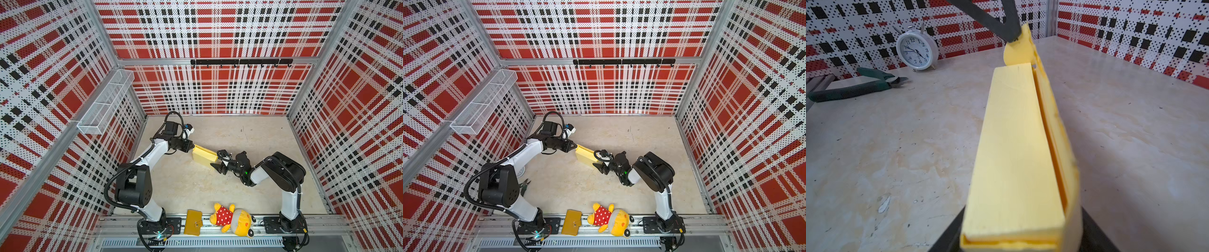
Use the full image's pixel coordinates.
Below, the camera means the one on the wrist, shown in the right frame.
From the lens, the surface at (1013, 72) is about 15.2 centimeters away.
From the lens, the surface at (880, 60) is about 49.8 centimeters away.
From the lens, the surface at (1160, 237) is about 13.2 centimeters away.
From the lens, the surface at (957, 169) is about 20.7 centimeters away.
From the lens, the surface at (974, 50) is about 59.4 centimeters away.
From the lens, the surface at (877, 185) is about 20.3 centimeters away.
